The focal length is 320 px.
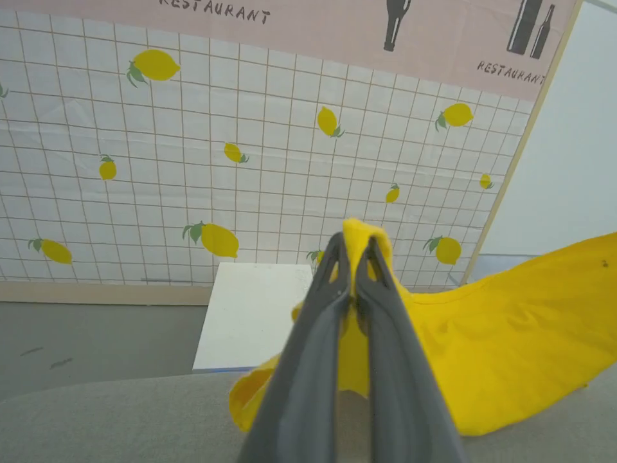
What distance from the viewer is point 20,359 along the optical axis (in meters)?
0.67

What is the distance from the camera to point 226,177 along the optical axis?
665 millimetres

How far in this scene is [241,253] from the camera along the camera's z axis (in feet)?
2.52

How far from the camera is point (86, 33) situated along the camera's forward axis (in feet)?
1.69

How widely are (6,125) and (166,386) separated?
59.4cm

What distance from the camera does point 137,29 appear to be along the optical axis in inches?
20.42

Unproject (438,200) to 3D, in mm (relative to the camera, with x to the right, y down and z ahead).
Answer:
(316, -77, 742)

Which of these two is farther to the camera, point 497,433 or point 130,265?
point 130,265

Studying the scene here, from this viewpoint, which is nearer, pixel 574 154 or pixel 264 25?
pixel 264 25

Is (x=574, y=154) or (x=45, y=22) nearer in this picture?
(x=45, y=22)

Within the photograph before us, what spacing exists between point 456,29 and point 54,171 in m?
0.81

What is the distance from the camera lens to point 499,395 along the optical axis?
252 mm

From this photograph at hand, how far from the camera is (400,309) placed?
0.07 metres

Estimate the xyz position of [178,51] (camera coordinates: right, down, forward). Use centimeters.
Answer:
(-22.0, -30.6, 54.0)

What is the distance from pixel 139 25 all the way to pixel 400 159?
1.750 ft

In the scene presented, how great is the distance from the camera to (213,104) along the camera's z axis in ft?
1.94

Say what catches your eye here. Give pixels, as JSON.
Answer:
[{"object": "garment", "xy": [541, 321]}]

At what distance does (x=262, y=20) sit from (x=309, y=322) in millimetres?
596
